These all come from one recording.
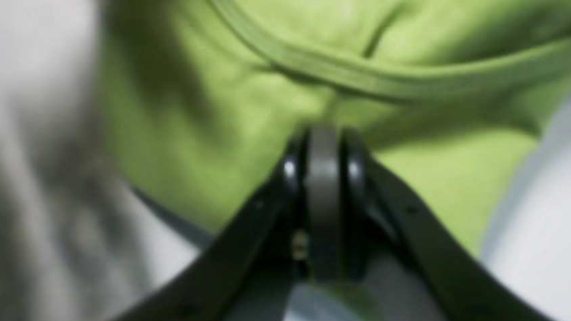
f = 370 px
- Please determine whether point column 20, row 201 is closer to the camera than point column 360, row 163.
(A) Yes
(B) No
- B
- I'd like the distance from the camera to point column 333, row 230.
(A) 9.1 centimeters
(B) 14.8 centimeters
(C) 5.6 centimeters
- A
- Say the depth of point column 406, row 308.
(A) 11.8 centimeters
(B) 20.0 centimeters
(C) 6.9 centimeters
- C
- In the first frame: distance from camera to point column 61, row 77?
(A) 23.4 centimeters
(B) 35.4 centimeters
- A
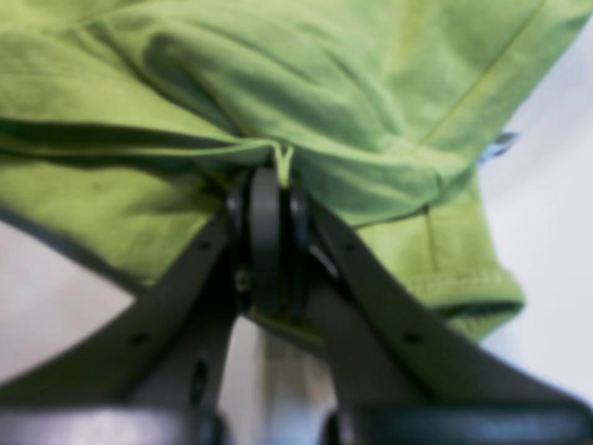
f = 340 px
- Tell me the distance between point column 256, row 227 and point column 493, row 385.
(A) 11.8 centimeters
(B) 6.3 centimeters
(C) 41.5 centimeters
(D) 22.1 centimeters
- B
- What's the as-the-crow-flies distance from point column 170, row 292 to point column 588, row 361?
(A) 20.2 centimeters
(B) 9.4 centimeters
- A
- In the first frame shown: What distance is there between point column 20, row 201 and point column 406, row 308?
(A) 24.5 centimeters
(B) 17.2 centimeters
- A
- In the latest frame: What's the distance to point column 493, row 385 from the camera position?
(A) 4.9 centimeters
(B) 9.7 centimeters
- A
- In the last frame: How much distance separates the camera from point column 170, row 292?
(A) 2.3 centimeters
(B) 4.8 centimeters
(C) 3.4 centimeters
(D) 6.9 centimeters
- D
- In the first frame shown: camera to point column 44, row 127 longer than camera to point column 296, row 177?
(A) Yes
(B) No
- A
